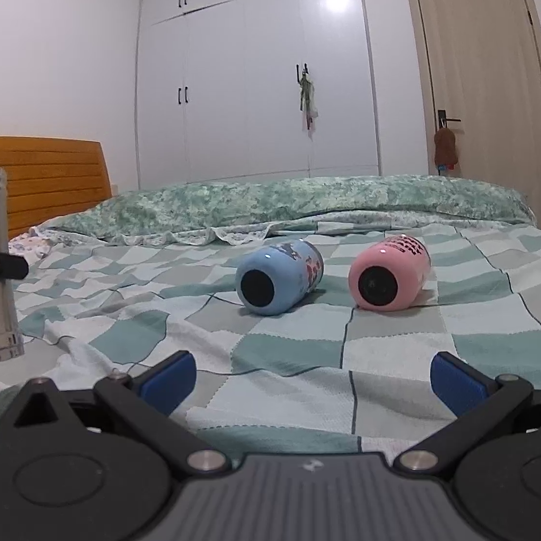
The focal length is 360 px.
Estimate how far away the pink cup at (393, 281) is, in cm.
39.0
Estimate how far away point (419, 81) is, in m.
1.95
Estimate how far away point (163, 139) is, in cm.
229.5
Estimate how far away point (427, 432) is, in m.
0.18
